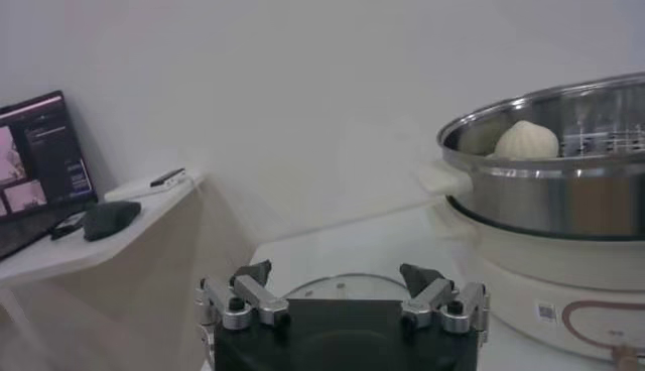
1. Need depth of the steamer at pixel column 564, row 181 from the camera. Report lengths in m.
0.27 metres
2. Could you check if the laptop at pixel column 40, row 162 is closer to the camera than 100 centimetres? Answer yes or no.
yes
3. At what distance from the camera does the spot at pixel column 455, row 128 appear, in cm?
46 centimetres
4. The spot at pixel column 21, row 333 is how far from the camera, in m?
0.95 metres
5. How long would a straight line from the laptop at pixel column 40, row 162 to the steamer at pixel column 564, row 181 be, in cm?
95 centimetres
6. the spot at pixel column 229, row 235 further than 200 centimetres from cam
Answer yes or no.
no
